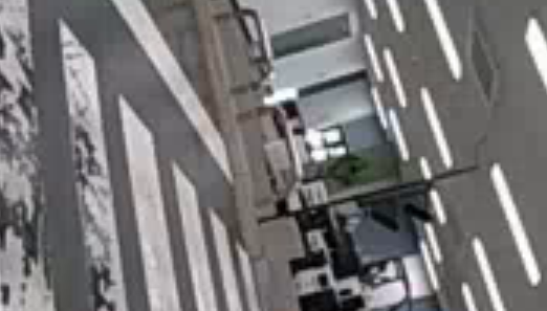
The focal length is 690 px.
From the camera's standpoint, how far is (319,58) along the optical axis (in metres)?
8.236

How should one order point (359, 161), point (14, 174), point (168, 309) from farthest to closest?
point (359, 161) > point (168, 309) > point (14, 174)

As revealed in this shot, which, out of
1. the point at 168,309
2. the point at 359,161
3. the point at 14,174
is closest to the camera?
the point at 14,174

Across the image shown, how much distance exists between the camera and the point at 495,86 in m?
6.340

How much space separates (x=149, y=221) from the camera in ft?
12.957

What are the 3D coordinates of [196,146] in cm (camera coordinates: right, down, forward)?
(-68.6, -7.3, 602.8)

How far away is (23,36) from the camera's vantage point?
2932 millimetres

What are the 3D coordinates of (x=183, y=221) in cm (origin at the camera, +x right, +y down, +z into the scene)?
(-63.5, 46.8, 475.8)

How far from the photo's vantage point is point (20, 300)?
2.197 meters

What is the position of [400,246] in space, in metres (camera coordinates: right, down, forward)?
(1.704, 1.244, 9.224)

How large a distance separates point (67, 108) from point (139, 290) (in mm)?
973

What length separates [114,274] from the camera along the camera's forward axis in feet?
10.223

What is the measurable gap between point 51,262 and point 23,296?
288 millimetres

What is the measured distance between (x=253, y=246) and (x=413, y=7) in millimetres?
3191

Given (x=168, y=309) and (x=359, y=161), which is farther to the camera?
(x=359, y=161)

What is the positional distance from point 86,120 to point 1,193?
1147 mm

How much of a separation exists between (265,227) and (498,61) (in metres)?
2.937

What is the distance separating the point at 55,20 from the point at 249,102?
4770 mm

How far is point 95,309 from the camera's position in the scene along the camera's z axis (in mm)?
2772

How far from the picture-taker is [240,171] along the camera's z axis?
24.545 feet

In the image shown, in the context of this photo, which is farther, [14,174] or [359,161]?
[359,161]

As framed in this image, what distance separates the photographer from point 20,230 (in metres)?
2.352
